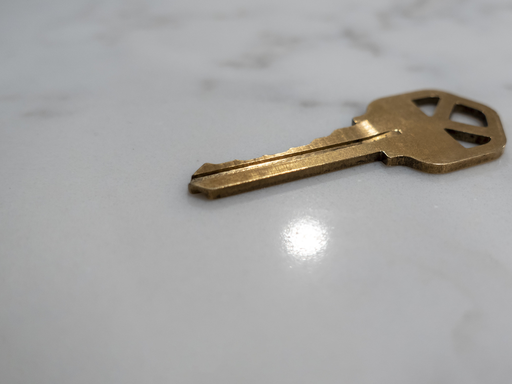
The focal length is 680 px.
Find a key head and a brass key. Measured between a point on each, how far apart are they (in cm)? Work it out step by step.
Key head: at (435, 130), depth ≈ 11.3 cm
Brass key: at (373, 142), depth ≈ 10.9 cm
Offset in the image plane ≈ 1.1 cm
Depth offset = 11.3 − 10.9 = 0.4 cm
Distance = √(offset in the image plane² + depth offset²) = √(1.1² + 0.4²) = 1.2 cm
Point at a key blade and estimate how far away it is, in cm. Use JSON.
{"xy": [292, 162], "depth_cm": 10.4}
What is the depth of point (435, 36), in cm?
15.0
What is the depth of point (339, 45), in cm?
14.3
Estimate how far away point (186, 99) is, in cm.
12.2
